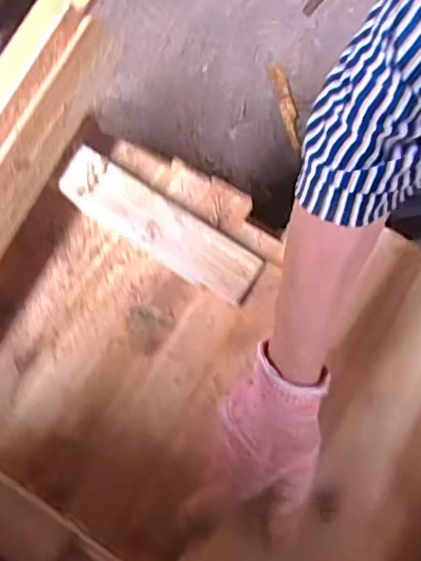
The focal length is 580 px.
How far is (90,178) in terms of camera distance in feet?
1.977

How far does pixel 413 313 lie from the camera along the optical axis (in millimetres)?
563

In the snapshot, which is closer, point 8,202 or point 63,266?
point 8,202

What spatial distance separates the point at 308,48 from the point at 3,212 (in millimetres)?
861

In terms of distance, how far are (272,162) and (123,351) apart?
641mm

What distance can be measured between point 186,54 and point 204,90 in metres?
0.092

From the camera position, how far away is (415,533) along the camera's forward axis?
1.720ft

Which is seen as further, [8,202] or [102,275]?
[102,275]

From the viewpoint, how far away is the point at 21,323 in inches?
23.80

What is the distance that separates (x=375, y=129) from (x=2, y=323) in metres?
0.453

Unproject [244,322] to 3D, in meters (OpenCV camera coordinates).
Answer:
(0.034, 0.043, 0.628)

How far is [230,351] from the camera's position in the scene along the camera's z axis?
612 mm

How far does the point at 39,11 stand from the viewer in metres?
0.615

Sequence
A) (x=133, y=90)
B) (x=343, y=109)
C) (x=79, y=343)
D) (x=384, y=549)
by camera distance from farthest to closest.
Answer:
(x=133, y=90), (x=79, y=343), (x=384, y=549), (x=343, y=109)

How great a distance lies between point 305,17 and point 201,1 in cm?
22.2

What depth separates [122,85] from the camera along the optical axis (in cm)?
110.9

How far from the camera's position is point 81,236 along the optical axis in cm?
62.8

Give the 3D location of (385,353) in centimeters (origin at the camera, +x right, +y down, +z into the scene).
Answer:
(15.5, 6.4, 55.0)

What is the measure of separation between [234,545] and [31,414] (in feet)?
0.747

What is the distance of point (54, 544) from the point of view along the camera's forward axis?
1.775 feet

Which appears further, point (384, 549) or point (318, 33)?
point (318, 33)

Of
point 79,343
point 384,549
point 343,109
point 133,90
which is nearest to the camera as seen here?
point 343,109

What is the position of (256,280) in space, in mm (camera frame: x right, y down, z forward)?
(45, -1, 602)
